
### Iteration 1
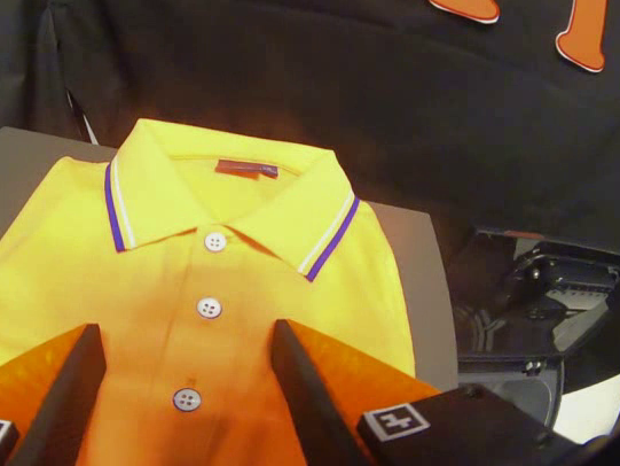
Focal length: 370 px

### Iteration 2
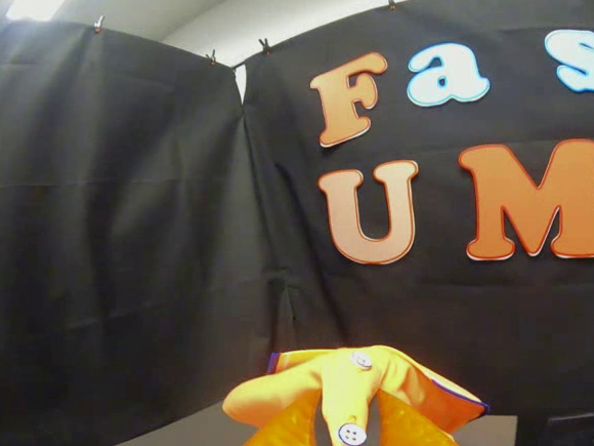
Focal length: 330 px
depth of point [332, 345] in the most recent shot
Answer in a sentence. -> It's roughly 42.7 inches from the lens.
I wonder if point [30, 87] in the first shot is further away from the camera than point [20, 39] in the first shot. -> yes
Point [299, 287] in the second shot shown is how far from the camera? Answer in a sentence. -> It's about 43.6 inches away.
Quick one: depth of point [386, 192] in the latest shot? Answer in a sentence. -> It's about 35.8 inches away.
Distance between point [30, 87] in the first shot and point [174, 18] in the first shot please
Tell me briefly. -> About 15.9 inches apart.
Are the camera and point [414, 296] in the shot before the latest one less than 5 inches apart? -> no
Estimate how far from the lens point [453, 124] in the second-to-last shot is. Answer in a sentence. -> The camera is 29.6 inches from point [453, 124] in the second-to-last shot.
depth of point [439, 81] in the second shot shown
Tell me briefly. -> 31.4 inches.
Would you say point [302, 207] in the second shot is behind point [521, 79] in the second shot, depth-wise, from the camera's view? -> yes
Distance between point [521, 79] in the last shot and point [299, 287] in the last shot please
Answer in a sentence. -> They're about 40.2 inches apart.
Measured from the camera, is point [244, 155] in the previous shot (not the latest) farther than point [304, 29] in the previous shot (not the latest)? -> no
